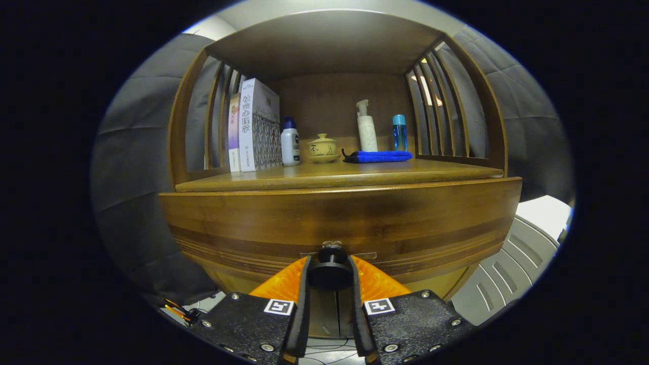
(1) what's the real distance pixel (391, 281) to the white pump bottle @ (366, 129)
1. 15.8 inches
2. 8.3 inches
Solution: 1.
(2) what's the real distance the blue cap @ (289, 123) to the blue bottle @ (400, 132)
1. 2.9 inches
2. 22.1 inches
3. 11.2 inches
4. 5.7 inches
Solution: 3.
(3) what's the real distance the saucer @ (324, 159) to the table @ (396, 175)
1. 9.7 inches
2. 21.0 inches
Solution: 1.
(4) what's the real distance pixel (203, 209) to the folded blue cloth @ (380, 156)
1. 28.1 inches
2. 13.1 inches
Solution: 2.
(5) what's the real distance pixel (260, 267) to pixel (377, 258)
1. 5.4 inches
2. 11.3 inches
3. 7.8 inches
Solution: 1.
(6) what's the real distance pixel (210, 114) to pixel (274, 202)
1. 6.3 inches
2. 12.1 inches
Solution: 2.
